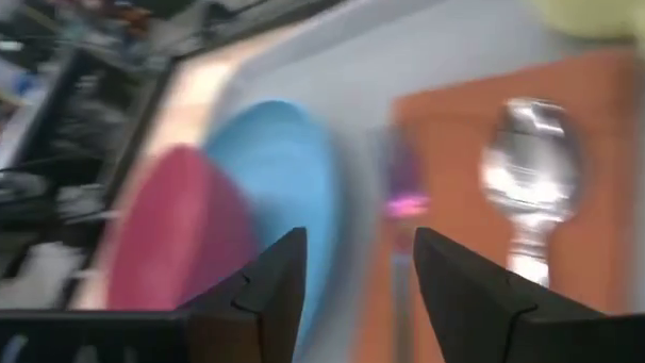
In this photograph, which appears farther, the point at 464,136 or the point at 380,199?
the point at 380,199

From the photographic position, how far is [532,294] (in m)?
0.063

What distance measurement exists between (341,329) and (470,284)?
0.508 feet

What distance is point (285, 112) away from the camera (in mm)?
289

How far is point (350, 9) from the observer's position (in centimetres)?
27.6

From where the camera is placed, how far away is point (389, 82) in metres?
0.253

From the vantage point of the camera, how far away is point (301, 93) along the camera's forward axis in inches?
12.95

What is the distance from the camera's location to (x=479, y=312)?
0.224 feet

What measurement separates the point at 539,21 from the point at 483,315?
0.628 ft

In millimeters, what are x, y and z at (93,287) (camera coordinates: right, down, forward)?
(-361, 167, 542)

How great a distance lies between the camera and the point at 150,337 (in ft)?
0.117

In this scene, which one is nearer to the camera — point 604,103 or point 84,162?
point 604,103

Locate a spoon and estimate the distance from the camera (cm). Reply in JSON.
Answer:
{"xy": [531, 190], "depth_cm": 15.1}

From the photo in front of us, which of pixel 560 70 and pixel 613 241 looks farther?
pixel 560 70

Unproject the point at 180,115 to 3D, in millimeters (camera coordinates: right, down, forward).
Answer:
(-226, -105, 550)

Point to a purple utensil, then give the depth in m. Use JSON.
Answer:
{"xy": [402, 200], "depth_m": 0.199}

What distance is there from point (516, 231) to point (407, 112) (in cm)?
10.0

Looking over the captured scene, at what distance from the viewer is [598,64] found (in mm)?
148

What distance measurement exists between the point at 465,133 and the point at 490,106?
1.8 cm
